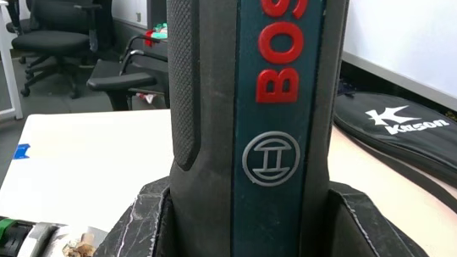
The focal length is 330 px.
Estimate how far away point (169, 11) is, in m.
0.064
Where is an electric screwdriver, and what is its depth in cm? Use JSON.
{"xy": [257, 14], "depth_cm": 5.8}
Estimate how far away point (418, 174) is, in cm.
50.0
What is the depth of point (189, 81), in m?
0.063
